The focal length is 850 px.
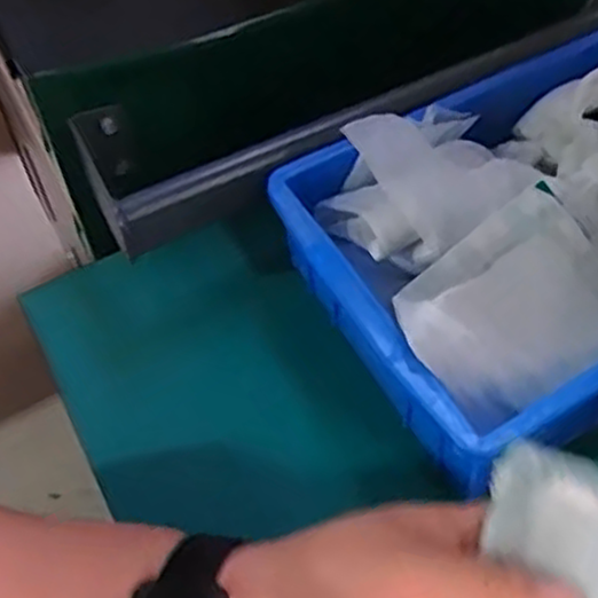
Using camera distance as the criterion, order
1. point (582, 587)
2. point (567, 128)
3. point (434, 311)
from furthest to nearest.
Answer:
1. point (567, 128)
2. point (434, 311)
3. point (582, 587)

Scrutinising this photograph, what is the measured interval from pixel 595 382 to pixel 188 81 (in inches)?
11.04

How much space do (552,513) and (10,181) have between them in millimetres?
1515

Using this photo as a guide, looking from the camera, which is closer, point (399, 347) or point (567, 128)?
point (399, 347)

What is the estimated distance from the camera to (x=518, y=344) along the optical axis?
39.0 cm

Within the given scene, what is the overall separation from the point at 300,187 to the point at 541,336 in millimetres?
167

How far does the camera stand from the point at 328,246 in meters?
0.431

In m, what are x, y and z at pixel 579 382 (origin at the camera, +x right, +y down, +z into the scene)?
(0.127, 0.037, 0.383)

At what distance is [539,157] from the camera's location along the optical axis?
1.611 ft

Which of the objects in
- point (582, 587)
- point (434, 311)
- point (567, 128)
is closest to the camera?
point (582, 587)

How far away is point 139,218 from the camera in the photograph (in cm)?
45.9

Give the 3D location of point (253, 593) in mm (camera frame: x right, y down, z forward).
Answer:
(-14, 97, 295)

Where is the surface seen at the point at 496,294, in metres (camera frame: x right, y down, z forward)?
(0.091, -0.003, 0.387)

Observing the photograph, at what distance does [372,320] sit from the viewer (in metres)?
0.412

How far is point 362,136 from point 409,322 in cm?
11.0

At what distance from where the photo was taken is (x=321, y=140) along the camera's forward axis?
1.607ft

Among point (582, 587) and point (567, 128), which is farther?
point (567, 128)

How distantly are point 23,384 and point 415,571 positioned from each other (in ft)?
4.204

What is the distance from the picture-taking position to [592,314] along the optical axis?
0.397 m

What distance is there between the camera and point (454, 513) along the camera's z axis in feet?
1.052

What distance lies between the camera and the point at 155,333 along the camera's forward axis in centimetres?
55.7

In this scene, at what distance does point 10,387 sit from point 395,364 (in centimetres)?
119.0
